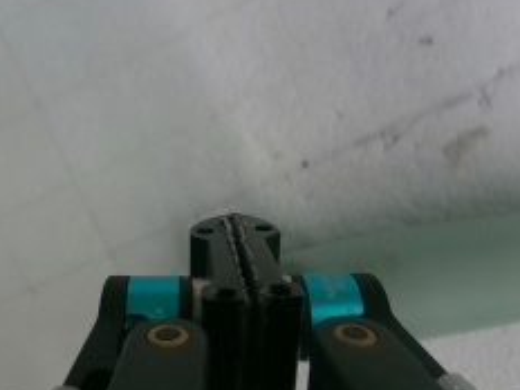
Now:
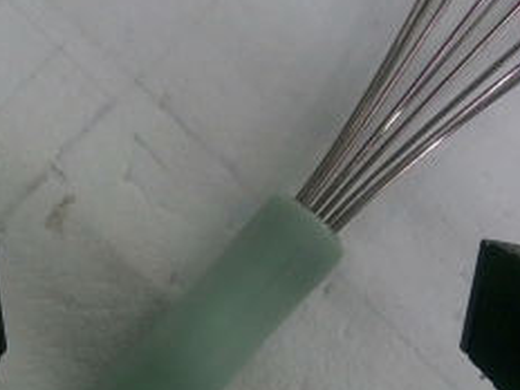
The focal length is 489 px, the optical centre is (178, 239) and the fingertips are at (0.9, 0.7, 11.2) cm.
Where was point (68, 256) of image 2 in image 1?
[449, 193]
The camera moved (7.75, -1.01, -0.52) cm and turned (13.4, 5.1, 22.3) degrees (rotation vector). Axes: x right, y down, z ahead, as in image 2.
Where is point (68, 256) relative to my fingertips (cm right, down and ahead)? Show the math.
Same point in image 1: (449, 193)
Lens distortion: small
Corrected for the turn = (449, 193) rotated by (-13.4, -5.1, -22.3) degrees = (378, 219)
Shift in x = 378 - 68 = 310 px
Pixels from centre = 378 - 178 = 200 px
Depth = (focal length × move right - pixels from centre × move ahead) / shift = (489 × 7.75 - 200 × (-0.52)) / 310 = (3789.75 - (-104)) / 310 = 3893.75 / 310 = 12.6 cm
Right of the camera = (x - centre x) × depth / focal length = (68 - 178) × 12.6 / 489 = -2.8 cm
Down from the camera = (y - centre y) × depth / focal length = (256 - 239) × 12.6 / 489 = 0.4 cm
Offset = (right, down, depth) - fingertips = (-2.8, 0.4, 12.6) - (0.9, 0.7, 11.2) = (-3.7, -0.3, 1.4) cm
Would closing now pinch that exact spot? maybe
